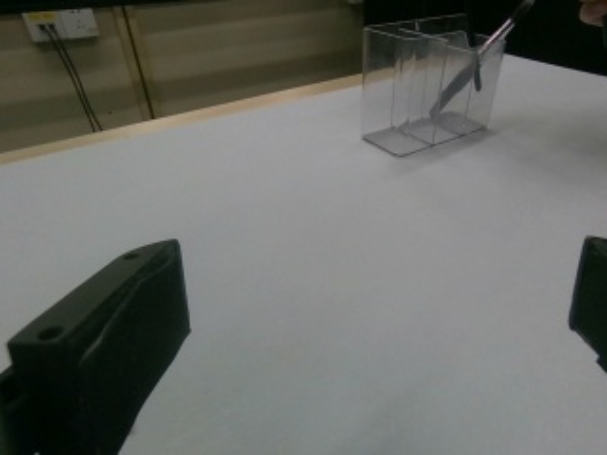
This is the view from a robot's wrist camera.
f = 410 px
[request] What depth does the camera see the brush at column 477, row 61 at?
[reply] 35.1 centimetres
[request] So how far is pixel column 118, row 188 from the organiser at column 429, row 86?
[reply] 26.7 centimetres
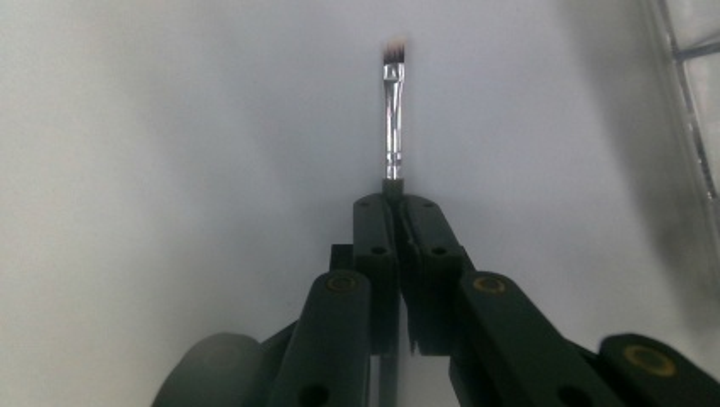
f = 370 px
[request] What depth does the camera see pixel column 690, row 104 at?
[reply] 9.7 centimetres
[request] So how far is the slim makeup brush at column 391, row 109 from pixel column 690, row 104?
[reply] 7.9 centimetres
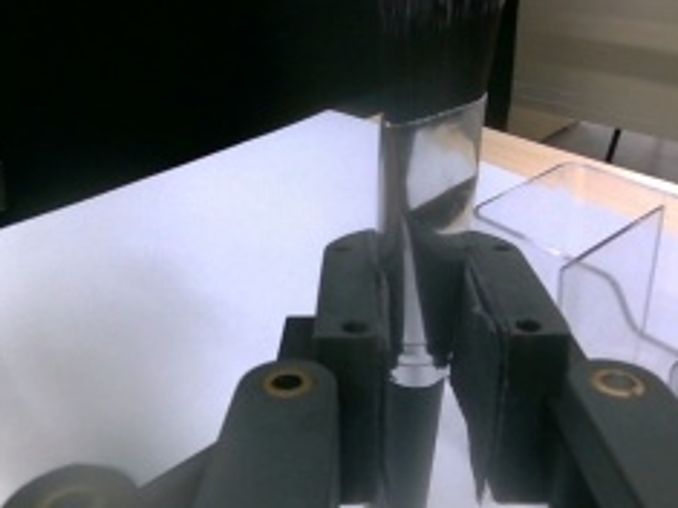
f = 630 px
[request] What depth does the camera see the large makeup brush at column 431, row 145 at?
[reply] 8.1 centimetres
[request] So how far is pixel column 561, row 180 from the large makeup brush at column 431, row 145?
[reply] 18.5 centimetres
